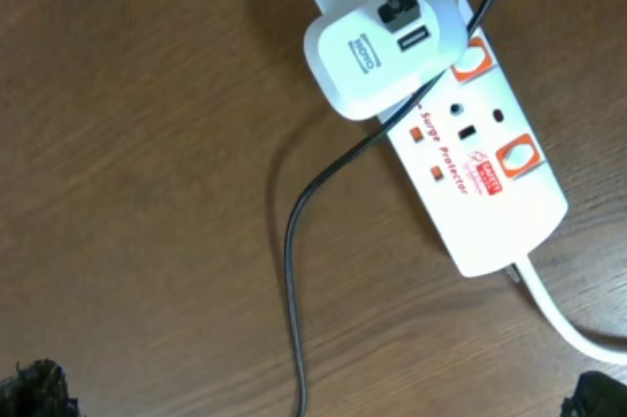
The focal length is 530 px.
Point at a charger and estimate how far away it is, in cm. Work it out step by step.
Position in the image: (380, 49)
Opposite edges: (317, 81), (457, 11)
Size in pixels = sqrt((457 - 317)**2 + (81 - 11)**2) = 157 px
Actual size ~ 6.7 cm
Depth = focal length * actual size / size in pixels = 530 * 6.7 / 157 = 22.6 cm
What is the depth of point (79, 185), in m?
0.31
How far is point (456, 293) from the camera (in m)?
0.30
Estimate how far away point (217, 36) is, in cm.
29.1
